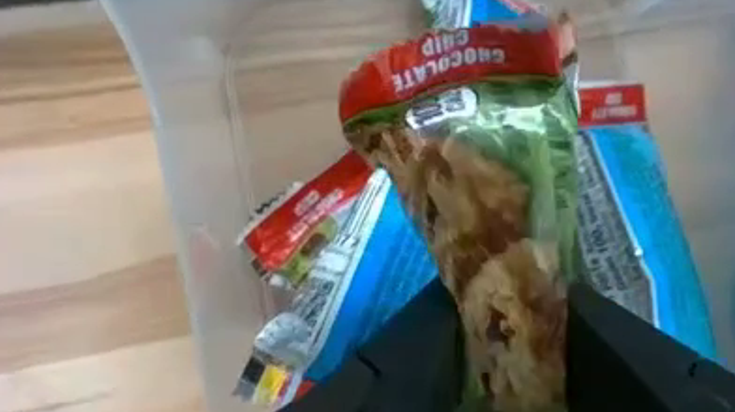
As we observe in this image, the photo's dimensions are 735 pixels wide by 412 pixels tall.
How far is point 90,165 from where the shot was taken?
18.1 centimetres

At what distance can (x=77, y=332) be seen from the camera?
0.179 m

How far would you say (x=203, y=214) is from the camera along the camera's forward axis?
0.590ft

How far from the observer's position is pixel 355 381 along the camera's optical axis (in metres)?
0.067

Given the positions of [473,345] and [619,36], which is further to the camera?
[619,36]

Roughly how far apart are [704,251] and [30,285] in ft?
0.656

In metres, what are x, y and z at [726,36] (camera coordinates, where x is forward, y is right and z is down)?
(0.185, 0.119, -0.056)

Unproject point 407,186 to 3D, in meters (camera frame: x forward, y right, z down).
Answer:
(0.095, 0.007, -0.003)

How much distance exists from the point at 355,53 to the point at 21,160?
96mm

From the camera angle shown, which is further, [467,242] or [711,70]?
[711,70]

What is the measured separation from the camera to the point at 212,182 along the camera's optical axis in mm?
181

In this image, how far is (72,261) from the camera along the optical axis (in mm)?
180

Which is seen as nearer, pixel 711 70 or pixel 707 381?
pixel 707 381

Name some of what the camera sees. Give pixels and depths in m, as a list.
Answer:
- blue-wrapped bars (636, 229): 0.130 m
- green chocolate-chip bar (486, 229): 0.087 m

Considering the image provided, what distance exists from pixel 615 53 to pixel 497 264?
0.133 m

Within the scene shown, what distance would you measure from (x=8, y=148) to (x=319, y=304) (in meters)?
0.105

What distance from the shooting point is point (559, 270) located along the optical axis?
0.285ft

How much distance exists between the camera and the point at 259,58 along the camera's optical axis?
0.601 ft
